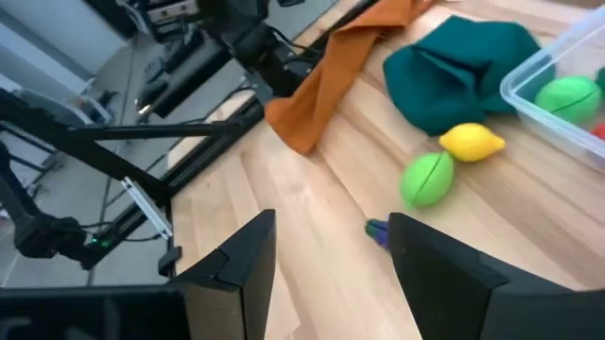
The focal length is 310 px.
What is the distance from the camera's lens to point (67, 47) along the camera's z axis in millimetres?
4618

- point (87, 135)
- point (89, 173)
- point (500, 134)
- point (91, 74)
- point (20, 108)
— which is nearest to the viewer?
point (500, 134)

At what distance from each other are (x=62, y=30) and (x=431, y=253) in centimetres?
606.9

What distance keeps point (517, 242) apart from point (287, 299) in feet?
0.875

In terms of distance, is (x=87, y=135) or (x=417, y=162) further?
(x=87, y=135)

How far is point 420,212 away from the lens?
1.178 ft

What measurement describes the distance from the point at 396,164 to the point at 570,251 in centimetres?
19.7

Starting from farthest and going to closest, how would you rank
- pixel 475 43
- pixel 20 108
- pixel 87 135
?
pixel 87 135, pixel 20 108, pixel 475 43

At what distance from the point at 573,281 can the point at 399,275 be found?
10.42 inches

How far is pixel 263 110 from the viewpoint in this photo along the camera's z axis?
64.8 centimetres

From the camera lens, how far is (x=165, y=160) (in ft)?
2.627

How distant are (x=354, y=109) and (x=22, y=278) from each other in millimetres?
4265

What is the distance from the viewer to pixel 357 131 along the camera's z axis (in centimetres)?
48.2

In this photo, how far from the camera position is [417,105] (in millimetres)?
413

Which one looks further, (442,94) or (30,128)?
(30,128)

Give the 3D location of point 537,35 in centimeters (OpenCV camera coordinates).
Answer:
(31.1, -18.0, 39.6)

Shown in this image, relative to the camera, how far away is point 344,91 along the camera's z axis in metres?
0.541

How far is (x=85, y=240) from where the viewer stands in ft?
2.350

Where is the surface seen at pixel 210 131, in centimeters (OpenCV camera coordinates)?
(-18.7, -8.6, 64.4)

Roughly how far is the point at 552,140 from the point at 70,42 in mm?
6015

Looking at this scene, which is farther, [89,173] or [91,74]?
[91,74]

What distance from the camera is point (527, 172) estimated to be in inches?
12.59

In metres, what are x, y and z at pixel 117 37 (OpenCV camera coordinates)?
(-2.912, -2.176, 4.869)
